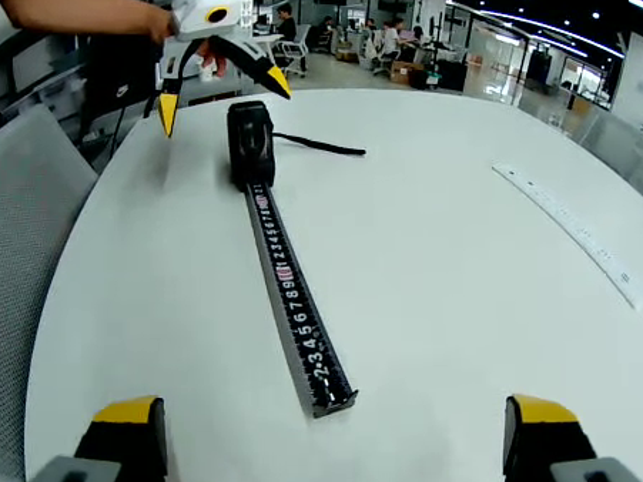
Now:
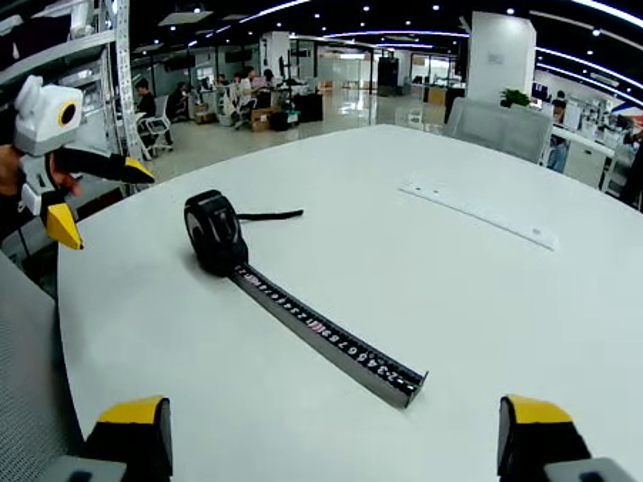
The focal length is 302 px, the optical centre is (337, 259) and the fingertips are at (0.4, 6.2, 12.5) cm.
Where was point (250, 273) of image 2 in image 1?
[264, 194]
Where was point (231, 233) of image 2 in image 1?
[256, 147]
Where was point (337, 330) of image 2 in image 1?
[302, 286]
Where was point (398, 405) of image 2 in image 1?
[307, 411]
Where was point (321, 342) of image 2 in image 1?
[275, 293]
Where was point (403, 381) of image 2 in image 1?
[328, 384]
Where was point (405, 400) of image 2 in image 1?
[315, 410]
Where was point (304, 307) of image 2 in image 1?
[288, 247]
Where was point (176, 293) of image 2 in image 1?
[192, 195]
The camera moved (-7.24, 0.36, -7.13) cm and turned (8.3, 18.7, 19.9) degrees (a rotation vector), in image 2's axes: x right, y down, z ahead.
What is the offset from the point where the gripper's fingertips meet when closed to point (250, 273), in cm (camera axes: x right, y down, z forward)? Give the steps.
Match in image 1: (264, 194)
Lens distortion: small
Corrected for the turn = (264, 194) rotated by (-8.3, -18.7, -19.9) degrees = (137, 283)
Shift in x = 137 - 250 = -113 px
Pixels from centre = 137 - 337 = -200 px
Depth = (focal length · move right - pixels from centre · move ahead) / shift = (302 · (-7.24) - (-200) · (-7.13)) / (-113) = (-2186.48 - 1426) / (-113) = -3612.48 / (-113) = 32.0 cm
Right of the camera ≈ -9.5 cm
Down from the camera ≈ 1.5 cm
Offset = (right, down, depth) - fingertips = (-9.5, 1.5, 32.0) - (0.4, 6.2, 12.5) = (-9.9, -4.7, 19.5) cm
Is that point where the fingertips would close? no
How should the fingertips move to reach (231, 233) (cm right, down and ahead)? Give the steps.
Match in image 1: (256, 147)
Lens distortion: small
Corrected for the turn = (256, 147) rotated by (-8.3, -18.7, -19.9) degrees = (110, 236)
Shift in x = 110 - 231 = -121 px
Pixels from centre = 110 - 337 = -227 px
Depth = (focal length · move right - pixels from centre · move ahead) / shift = (302 · (-7.24) - (-227) · (-7.13)) / (-121) = (-2186.48 - 1618.51) / (-121) = -3804.99 / (-121) = 31.4 cm
Right of the camera ≈ -11.6 cm
Down from the camera ≈ -2.9 cm
Offset = (right, down, depth) - fingertips = (-11.6, -2.9, 31.4) - (0.4, 6.2, 12.5) = (-12.0, -9.1, 18.9) cm
Is that point where the fingertips would close? no
